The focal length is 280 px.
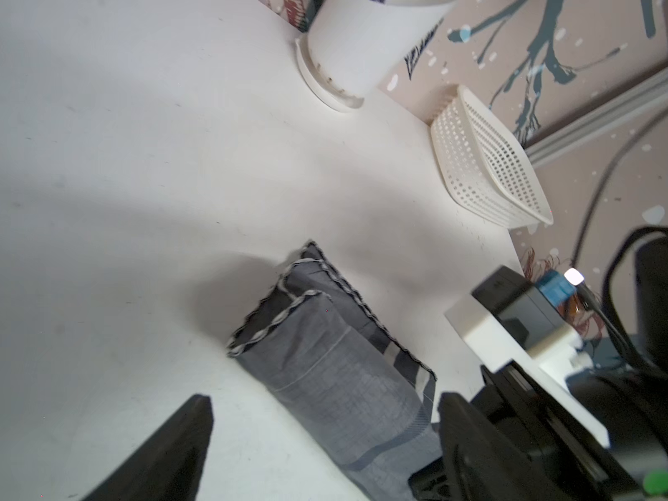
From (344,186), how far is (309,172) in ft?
0.17

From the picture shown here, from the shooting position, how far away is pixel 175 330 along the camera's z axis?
18.0 centimetres

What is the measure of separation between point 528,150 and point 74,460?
929 millimetres

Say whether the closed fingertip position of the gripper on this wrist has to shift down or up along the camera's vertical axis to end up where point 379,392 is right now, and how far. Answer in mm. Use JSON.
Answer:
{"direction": "down", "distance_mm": 31}

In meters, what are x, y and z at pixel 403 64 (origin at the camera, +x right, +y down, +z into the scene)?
(0.125, -0.313, 0.501)

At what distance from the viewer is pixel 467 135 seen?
49.3cm

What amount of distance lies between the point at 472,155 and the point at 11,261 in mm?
555

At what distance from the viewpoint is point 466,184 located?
1.673 ft

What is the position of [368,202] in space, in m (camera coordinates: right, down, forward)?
(0.043, -0.058, 0.365)

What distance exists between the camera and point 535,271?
70.5 cm

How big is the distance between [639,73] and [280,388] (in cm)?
91.7

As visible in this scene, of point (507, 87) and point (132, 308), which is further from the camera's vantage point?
point (507, 87)

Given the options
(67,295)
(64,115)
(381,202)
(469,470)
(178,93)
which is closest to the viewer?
(469,470)

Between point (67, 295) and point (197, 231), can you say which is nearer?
point (67, 295)

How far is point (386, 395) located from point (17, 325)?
0.652 ft

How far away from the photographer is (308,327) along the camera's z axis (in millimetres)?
166

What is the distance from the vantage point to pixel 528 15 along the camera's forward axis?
1.529 feet

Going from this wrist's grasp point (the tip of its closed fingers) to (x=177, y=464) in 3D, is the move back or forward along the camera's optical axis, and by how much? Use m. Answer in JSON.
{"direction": "back", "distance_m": 0.019}

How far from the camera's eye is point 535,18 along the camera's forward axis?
47.2 centimetres

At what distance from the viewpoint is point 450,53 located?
500 mm

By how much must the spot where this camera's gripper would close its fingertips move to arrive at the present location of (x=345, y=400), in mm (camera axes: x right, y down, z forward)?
(9, 35, 74)

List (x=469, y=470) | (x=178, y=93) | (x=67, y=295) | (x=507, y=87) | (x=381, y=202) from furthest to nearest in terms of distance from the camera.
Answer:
(x=507, y=87) → (x=381, y=202) → (x=178, y=93) → (x=67, y=295) → (x=469, y=470)

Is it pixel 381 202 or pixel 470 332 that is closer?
pixel 470 332

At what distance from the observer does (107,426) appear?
146 millimetres

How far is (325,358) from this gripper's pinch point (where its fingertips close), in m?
0.07

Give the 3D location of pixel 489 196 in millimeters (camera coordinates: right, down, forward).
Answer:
(277, -90, 506)

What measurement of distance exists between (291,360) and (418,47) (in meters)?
0.53
